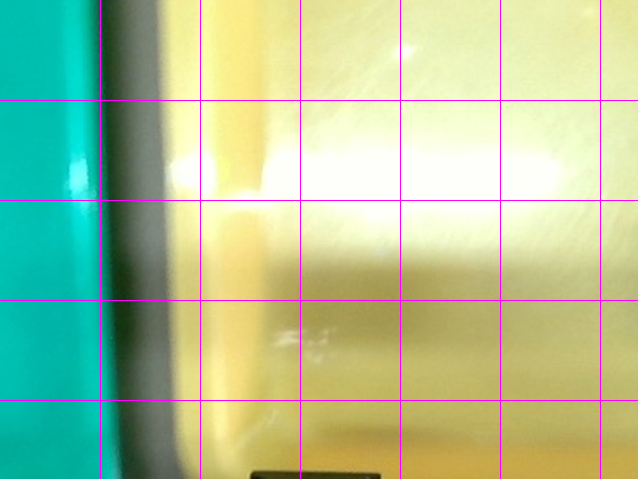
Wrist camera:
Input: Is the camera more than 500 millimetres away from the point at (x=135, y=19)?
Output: nope
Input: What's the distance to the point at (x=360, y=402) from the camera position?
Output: The distance between the lens and the point at (x=360, y=402) is 230 millimetres.
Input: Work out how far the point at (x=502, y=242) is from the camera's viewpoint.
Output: Along the camera's viewing axis, the point at (x=502, y=242) is 226 millimetres out.
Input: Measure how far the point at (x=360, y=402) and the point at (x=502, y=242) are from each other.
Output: The distance separating the point at (x=360, y=402) and the point at (x=502, y=242) is roughly 74 millimetres.
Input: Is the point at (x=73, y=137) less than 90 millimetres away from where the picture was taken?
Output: nope
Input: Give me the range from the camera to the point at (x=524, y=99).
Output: The point at (x=524, y=99) lies at roughly 225 millimetres from the camera.
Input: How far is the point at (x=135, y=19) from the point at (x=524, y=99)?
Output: The point at (x=135, y=19) and the point at (x=524, y=99) sit about 133 millimetres from each other.
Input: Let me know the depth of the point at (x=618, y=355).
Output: From where the picture was taken, the point at (x=618, y=355) is about 222 millimetres away.
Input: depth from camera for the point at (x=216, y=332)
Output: The range from the camera to the point at (x=216, y=332) is 209 millimetres.
